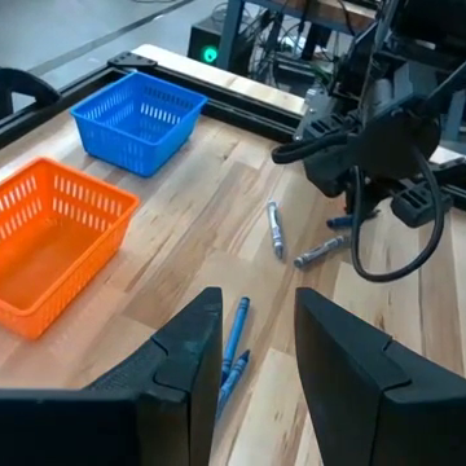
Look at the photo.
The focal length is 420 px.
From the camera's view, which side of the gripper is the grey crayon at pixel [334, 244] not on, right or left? left
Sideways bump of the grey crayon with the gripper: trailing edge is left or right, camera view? left
